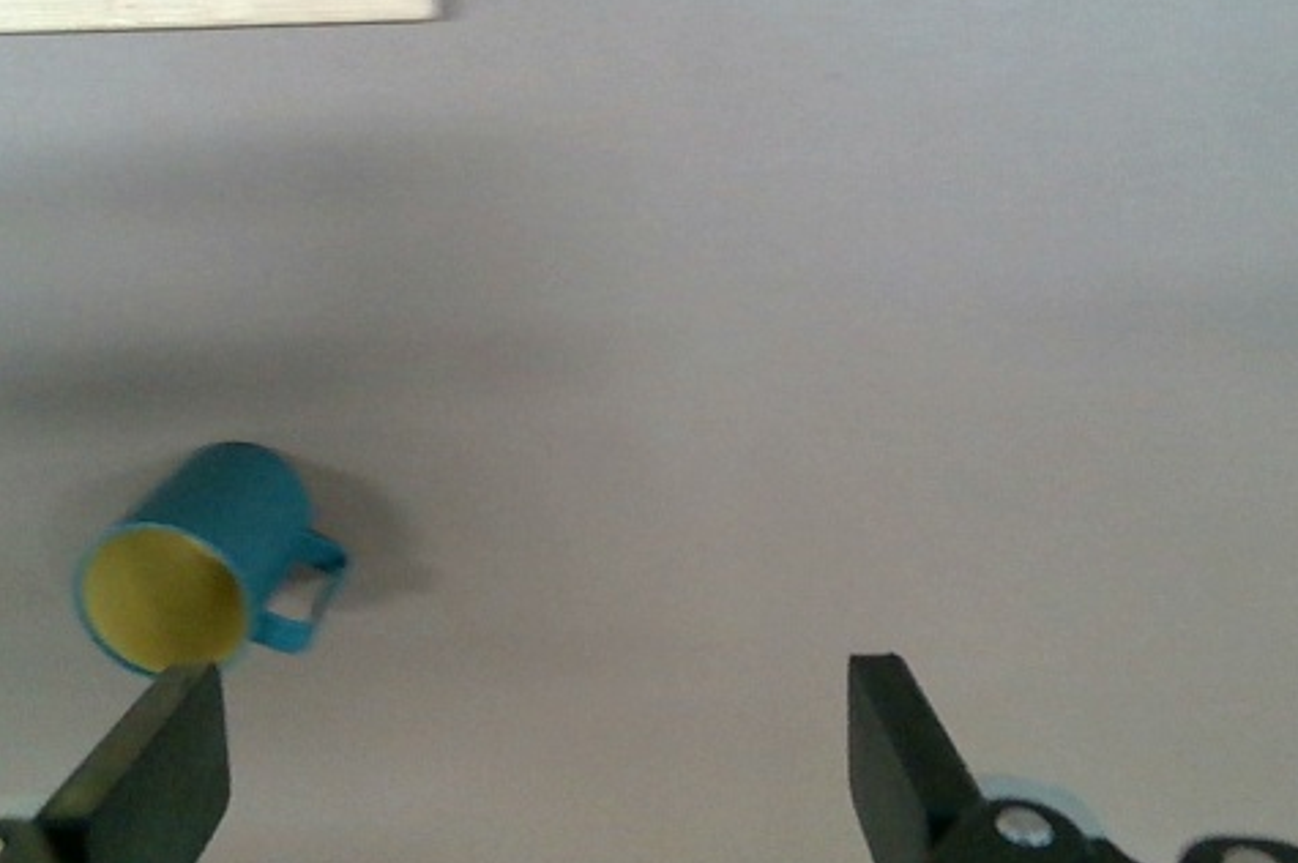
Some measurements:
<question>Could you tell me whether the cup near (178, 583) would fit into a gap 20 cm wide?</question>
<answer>yes</answer>
